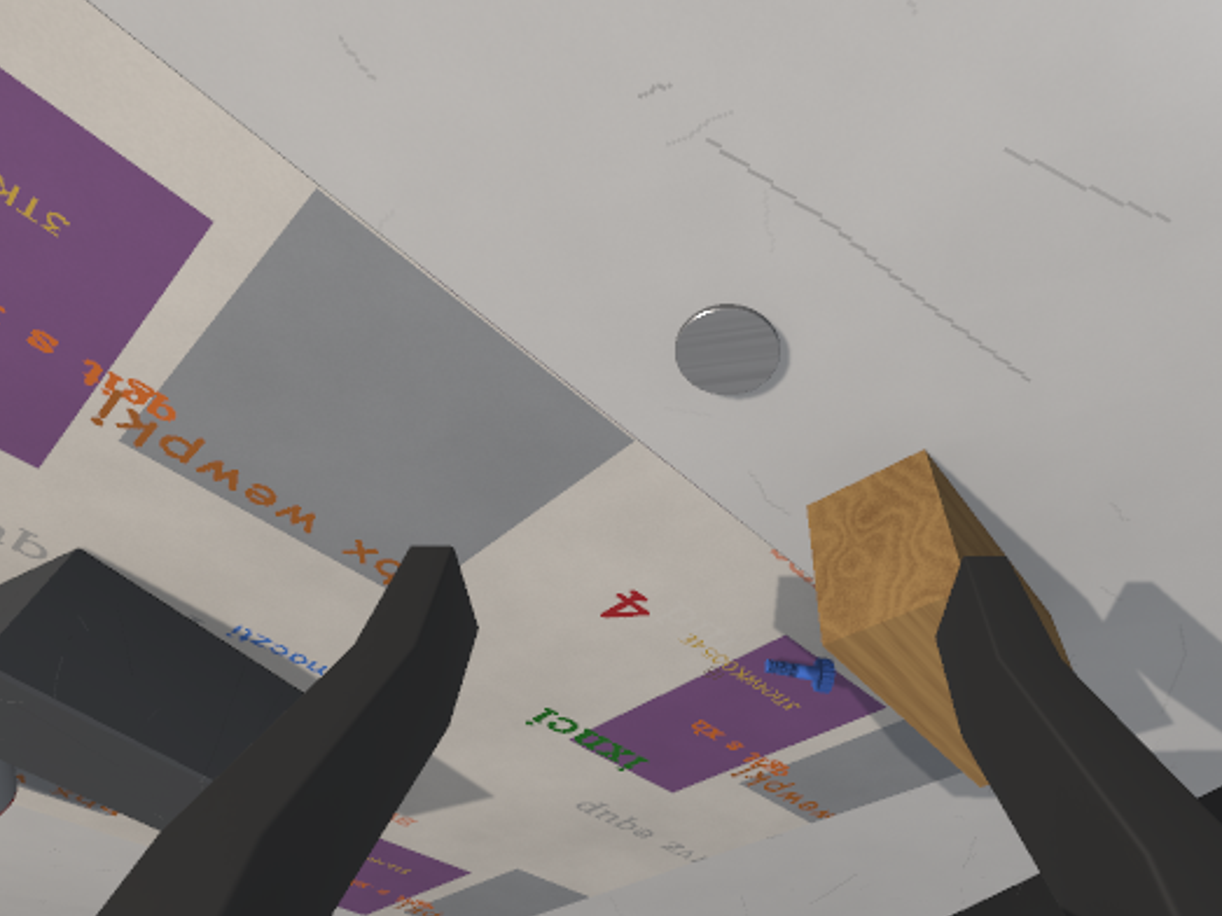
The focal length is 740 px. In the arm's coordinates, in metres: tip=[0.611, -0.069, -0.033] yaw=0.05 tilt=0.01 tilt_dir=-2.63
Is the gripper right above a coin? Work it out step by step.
Coin: at (727, 349)
Going straight down, the gripper lands at: (712, 403)
Gap right in the picture ≈ 0.003 m
Gap up in the picture ≈ 0.016 m
Picture right, in the arm's axes = (cos(yaw), sin(yaw)) = (cos(0.05), sin(0.05)) = (0.999, 0.050)
Picture up, in the arm's axes = (-sin(yaw), cos(yaw)) = (-0.050, 0.999)
Move = gap right × picture right + gap up × picture up = 0.003 × (0.999, 0.050) + 0.016 × (-0.050, 0.999) = (0.002, 0.016) m
Target = tip + move = (0.611, -0.069) + (0.002, 0.016) = (0.613, -0.053) m
Distance to move = √(0.002² + 0.016²) = 0.016 m
Lined up (within 0.02 m)? 0.016 < 0.02, so yes
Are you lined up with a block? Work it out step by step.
Block: at (900, 590)
Going straight down, the gripper lands at: (712, 403)
Gap right in the picture ≈ 0.038 m
Gap up in the picture ≈ -0.019 m
Picture right, in the arm's axes = (cos(yaw), sin(yaw)) = (cos(0.05), sin(0.05)) = (0.999, 0.050)
Picture up, in the arm's axes = (-sin(yaw), cos(yaw)) = (-0.050, 0.999)
Move = gap right × picture right + gap up × picture up = 0.038 × (0.999, 0.050) + (-0.019) × (-0.050, 0.999) = (0.039, -0.017) m
Target = tip + move = (0.611, -0.069) + (0.039, -0.017) = (0.650, -0.086) m
Distance to move = √(0.039² + (-0.017)²) = 0.043 m
Lined up (within 0.02 m)? 0.043 ≥ 0.02, so no
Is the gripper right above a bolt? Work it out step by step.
Bolt: at (814, 671)
Going straight down, the gripper lands at: (712, 403)
Gap right in the picture ≈ 0.031 m
Gap up in the picture ≈ -0.092 m
Picture right, in the arm's axes = (cos(yaw), sin(yaw)) = (cos(0.05), sin(0.05)) = (0.999, 0.050)
Picture up, in the arm's axes = (-sin(yaw), cos(yaw)) = (-0.050, 0.999)
Move = gap right × picture right + gap up × picture up = 0.031 × (0.999, 0.050) + (-0.092) × (-0.050, 0.999) = (0.036, -0.090) m
Target = tip + move = (0.611, -0.069) + (0.036, -0.090) = (0.647, -0.159) m
Distance to move = √(0.036² + (-0.090)²) = 0.097 m
Lined up (within 0.02 m)? 0.097 ≥ 0.02, so no
